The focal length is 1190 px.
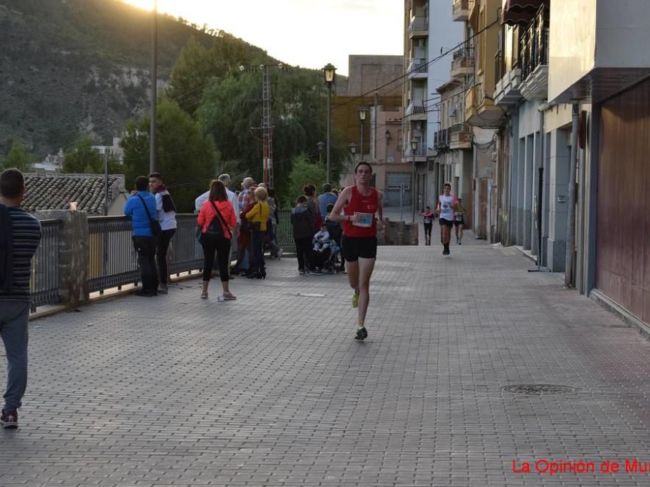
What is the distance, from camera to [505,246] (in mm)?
34643

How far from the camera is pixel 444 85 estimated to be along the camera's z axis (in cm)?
7565

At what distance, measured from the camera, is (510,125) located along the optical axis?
115ft

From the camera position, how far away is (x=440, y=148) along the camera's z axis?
7815 cm

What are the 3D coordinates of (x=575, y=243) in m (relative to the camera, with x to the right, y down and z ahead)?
(4.03, -0.01, 19.12)

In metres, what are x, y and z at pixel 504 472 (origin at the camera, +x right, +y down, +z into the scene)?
(0.96, 1.23, 6.35)

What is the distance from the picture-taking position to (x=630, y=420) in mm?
7874

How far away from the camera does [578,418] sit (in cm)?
792

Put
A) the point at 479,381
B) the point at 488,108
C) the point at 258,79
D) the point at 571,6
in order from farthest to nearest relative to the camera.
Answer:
the point at 258,79 > the point at 488,108 > the point at 571,6 > the point at 479,381

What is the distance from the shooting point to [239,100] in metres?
76.0

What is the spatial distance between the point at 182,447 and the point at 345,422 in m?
1.27

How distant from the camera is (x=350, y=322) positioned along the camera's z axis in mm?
14071

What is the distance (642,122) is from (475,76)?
93.4 ft

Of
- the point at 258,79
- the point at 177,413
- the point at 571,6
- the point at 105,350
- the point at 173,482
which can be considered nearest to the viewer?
the point at 173,482

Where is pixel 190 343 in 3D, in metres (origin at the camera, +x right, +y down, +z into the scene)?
(-1.36, 1.00, 11.96)

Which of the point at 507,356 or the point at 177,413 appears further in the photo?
the point at 507,356

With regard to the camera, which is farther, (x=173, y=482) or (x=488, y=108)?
(x=488, y=108)

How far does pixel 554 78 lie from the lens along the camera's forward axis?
681 inches

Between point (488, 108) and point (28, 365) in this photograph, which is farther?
point (488, 108)

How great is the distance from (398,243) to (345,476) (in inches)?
1762

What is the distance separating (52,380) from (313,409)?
235 centimetres

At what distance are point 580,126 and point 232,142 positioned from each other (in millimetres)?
60831

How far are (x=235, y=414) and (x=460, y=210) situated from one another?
1106 inches
